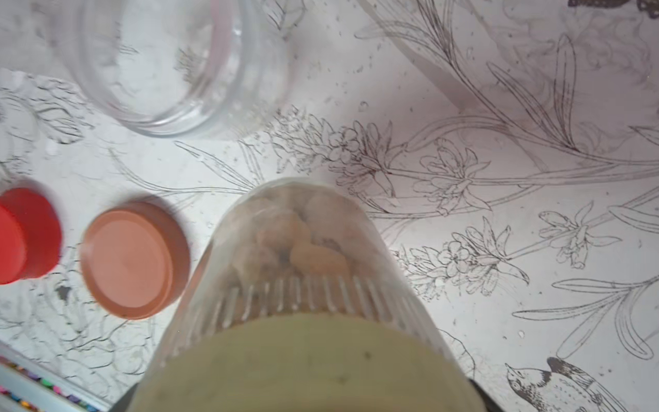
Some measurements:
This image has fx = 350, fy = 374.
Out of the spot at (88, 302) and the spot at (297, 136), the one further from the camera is the spot at (88, 302).
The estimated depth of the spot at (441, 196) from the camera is 235mm.
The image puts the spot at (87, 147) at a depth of 261mm.
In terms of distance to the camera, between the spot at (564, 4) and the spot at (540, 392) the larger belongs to the spot at (540, 392).
